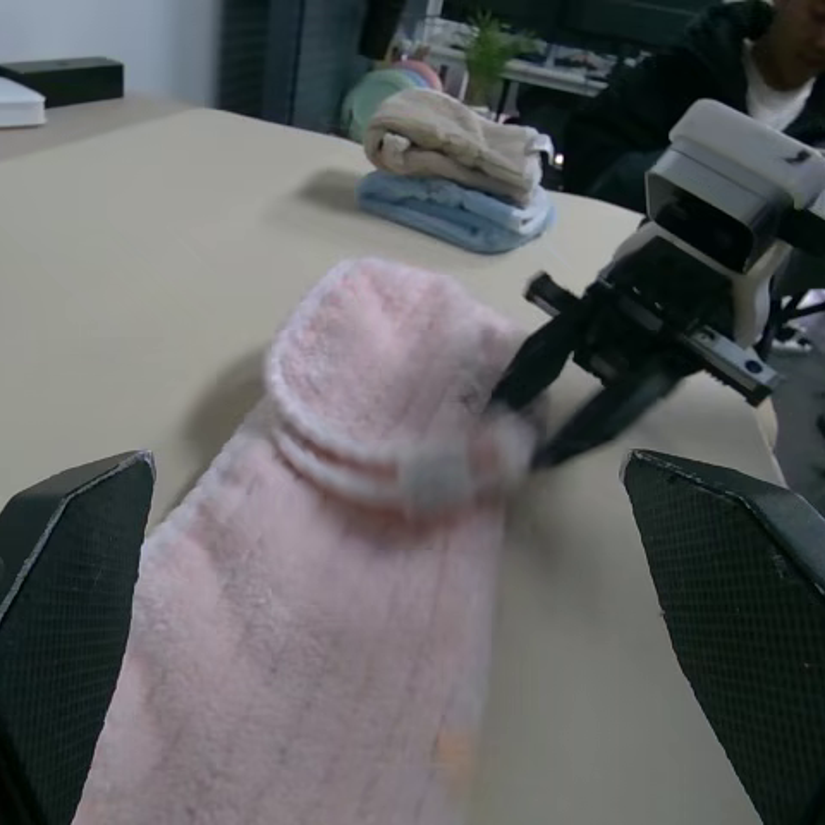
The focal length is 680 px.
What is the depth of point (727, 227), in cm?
24.4
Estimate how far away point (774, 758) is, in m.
0.068
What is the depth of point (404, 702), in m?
0.194
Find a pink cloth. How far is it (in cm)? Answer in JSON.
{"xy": [301, 683], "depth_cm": 19.3}
